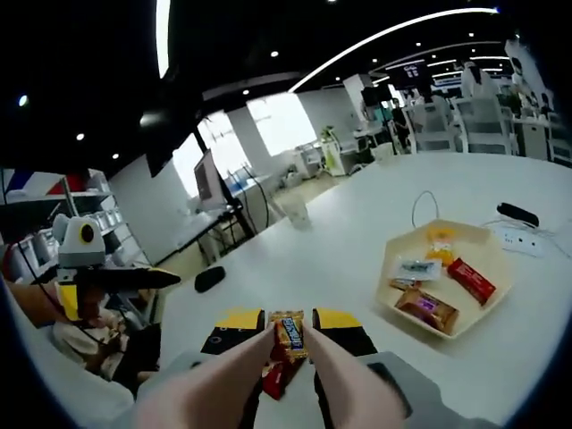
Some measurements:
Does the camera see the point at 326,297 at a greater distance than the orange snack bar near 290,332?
Yes

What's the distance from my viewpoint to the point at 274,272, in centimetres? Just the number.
40.1

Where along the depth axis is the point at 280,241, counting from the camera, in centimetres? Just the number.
52.1

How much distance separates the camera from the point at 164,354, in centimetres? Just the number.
25.6

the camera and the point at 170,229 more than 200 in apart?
No

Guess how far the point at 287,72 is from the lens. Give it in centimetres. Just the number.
348.0

